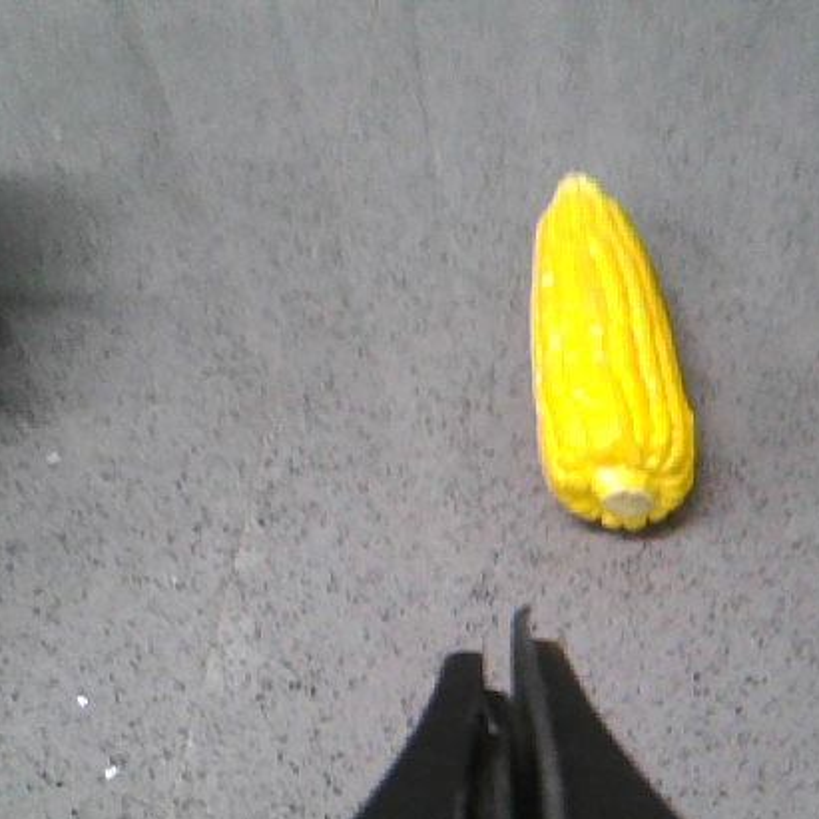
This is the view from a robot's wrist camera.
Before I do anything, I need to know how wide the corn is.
About 4.8 cm.
